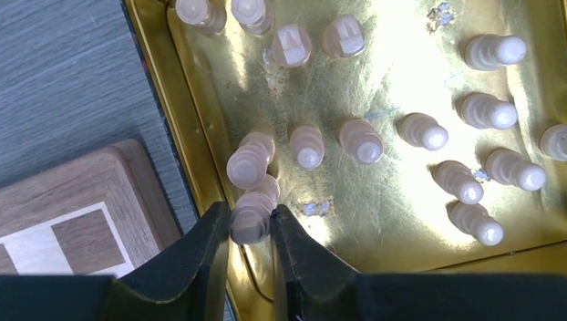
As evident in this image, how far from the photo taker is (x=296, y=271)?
0.081m

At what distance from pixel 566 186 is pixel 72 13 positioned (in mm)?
256

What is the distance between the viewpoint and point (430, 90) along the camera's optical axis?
0.620 ft

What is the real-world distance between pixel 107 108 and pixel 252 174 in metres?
0.102

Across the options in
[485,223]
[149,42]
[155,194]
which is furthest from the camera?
[155,194]

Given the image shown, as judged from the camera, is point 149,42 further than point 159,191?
No

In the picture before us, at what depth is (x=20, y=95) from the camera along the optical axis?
20.3 cm

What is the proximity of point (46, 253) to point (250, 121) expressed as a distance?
0.126 m

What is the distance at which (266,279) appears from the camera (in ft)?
0.704

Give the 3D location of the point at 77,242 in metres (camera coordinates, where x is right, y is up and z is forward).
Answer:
(-0.104, -0.041, 0.192)

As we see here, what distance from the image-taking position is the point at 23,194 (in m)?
0.189

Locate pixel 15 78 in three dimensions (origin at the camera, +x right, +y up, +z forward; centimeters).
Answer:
(-14.4, 4.4, 20.2)

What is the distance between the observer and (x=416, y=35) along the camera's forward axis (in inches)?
7.26

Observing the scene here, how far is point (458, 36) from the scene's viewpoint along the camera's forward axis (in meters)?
0.183

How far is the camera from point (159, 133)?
20.3 cm

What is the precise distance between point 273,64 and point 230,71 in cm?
2.1

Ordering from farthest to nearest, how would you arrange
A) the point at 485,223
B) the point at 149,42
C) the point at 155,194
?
the point at 155,194 > the point at 485,223 > the point at 149,42

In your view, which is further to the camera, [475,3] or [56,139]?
[56,139]

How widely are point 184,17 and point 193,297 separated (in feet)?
0.409

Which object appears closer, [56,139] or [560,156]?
[560,156]

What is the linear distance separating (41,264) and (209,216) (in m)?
0.132

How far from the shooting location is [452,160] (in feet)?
0.637

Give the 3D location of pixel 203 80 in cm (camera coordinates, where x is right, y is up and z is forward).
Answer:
(-4.0, 3.9, 19.3)
